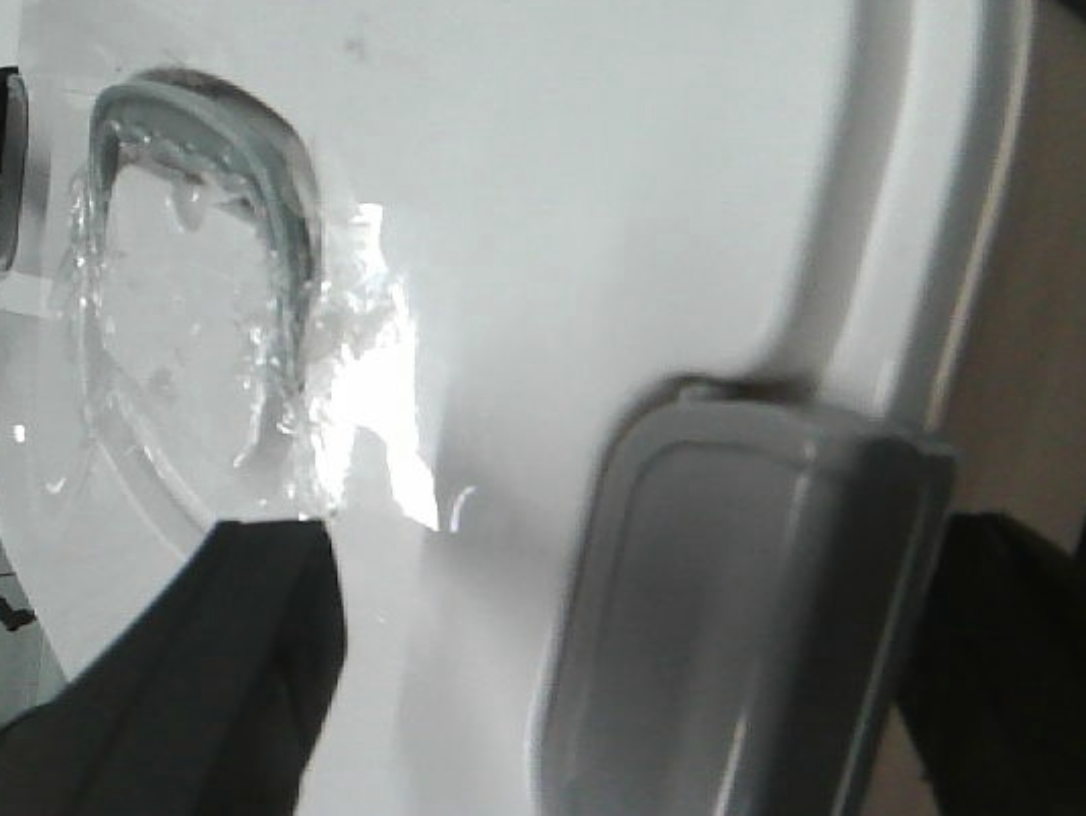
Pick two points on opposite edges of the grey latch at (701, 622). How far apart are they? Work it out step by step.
Real span ≈ 3.6 cm
Edge pixels: (570, 588), (894, 674)
Apparent span = sqrt((894 - 570)^2 + (674 - 588)^2) = 335 px
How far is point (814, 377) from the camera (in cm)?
10.0
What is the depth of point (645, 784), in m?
0.104
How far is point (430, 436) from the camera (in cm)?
14.4
